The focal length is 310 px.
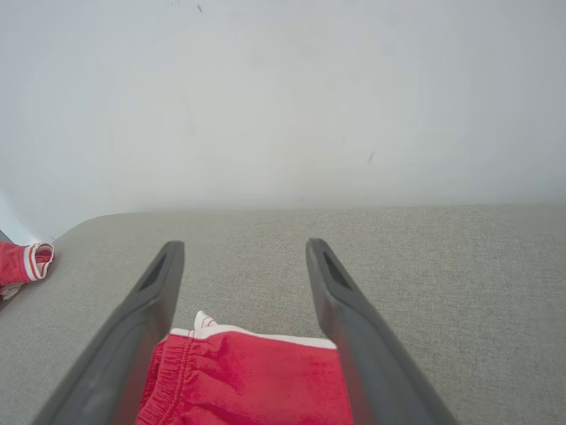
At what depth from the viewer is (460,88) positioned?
393mm

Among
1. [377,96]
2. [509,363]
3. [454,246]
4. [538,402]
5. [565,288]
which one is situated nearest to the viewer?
[538,402]

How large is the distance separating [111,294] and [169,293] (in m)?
0.330

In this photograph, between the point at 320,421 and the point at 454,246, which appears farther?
the point at 454,246

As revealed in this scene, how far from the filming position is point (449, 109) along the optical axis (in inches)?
16.07

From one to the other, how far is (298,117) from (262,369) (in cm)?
36.6

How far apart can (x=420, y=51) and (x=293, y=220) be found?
9.73 inches

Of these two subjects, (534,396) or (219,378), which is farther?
(219,378)

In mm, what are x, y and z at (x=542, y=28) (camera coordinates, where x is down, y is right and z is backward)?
(-190, 268, -339)

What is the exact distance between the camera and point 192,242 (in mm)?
409

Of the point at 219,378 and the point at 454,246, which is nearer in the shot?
the point at 219,378

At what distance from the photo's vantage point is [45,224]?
35.76 inches

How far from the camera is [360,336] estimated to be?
72 mm

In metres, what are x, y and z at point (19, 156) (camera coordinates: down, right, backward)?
(-0.154, -0.699, -0.759)

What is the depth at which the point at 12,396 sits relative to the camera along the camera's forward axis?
267 millimetres

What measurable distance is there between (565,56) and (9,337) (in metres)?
0.732

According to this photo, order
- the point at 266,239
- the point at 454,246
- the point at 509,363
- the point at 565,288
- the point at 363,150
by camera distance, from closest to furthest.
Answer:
the point at 509,363 < the point at 565,288 < the point at 454,246 < the point at 266,239 < the point at 363,150

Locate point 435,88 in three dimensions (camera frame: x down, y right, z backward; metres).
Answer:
(-0.151, 0.186, -0.401)

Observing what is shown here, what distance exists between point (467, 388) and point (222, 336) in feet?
0.562

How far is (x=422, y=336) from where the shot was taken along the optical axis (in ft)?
0.687

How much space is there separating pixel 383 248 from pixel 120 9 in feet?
1.712

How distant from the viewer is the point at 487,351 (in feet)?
0.623

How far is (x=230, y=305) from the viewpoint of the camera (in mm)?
281
